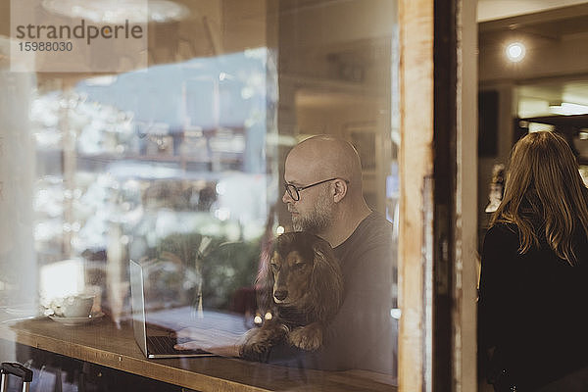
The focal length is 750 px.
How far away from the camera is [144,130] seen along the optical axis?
5.50 ft

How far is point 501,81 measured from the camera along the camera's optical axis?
127 inches

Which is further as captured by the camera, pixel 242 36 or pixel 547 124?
pixel 547 124

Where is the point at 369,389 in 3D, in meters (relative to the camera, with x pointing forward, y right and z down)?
(1.06, 0.11, 0.27)

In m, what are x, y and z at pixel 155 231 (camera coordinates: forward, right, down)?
(1.72, -0.32, 0.08)

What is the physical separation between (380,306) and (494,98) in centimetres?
234

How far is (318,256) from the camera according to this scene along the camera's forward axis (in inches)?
50.6

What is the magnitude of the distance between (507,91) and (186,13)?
1835 mm

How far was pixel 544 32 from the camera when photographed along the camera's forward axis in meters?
3.01

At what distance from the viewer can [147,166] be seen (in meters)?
1.64

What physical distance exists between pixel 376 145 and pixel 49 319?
852mm

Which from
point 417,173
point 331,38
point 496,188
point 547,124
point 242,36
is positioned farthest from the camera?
point 547,124

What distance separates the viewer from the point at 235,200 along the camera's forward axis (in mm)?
1591

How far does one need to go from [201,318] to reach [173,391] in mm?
198

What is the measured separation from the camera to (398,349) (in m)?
0.93

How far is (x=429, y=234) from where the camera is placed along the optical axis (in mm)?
877

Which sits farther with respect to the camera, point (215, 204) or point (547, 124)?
point (547, 124)

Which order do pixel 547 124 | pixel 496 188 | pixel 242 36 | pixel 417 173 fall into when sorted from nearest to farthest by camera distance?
pixel 417 173 → pixel 242 36 → pixel 496 188 → pixel 547 124

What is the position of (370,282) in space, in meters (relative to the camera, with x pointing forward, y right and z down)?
(1.12, 0.12, 0.13)

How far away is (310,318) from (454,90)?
52 centimetres

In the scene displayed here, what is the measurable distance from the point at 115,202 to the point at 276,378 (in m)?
0.65

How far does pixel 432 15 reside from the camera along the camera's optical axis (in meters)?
0.88

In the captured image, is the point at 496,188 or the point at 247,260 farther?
the point at 496,188
